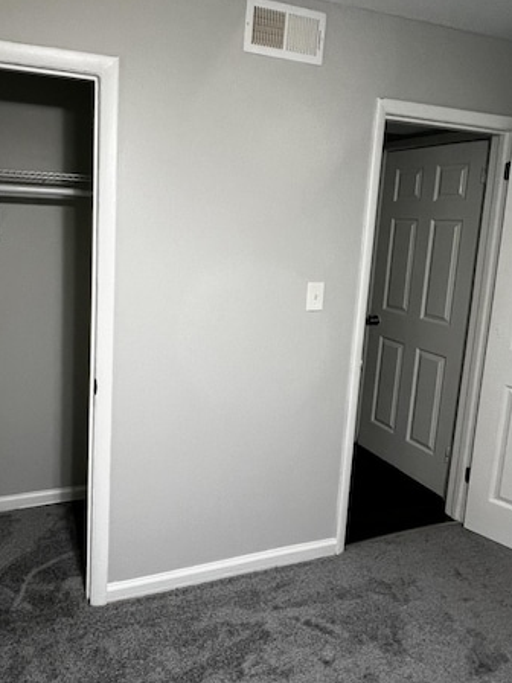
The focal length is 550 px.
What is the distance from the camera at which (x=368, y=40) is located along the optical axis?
7.42 ft

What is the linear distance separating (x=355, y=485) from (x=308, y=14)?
2.59 m

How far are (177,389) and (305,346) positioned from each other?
0.61 metres

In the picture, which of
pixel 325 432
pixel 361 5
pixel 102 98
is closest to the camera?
pixel 102 98

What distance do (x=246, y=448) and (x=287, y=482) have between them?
11.5 inches

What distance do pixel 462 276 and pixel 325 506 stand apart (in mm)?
1434

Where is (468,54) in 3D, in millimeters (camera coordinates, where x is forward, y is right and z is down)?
(2524, 947, -1310)

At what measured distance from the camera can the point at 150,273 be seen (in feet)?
6.73

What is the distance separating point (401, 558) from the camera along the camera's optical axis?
2828 millimetres

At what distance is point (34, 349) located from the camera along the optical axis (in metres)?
2.73

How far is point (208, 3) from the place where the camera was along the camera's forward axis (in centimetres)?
191

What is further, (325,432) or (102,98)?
(325,432)

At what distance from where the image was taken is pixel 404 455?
3.66 metres

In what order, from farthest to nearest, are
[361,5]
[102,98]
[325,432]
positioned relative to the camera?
[325,432]
[361,5]
[102,98]

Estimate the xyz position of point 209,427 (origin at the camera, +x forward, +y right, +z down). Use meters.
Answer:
(2.33, -0.21, 0.35)

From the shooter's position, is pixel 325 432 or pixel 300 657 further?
pixel 325 432

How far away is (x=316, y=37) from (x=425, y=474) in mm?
2508

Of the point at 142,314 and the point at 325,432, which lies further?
the point at 325,432

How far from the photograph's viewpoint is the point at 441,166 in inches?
128

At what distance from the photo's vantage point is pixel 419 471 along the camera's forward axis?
140 inches

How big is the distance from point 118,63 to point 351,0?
3.25ft

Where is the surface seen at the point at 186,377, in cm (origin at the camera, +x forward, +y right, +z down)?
(223, -29, 13)

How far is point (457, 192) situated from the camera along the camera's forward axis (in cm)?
316
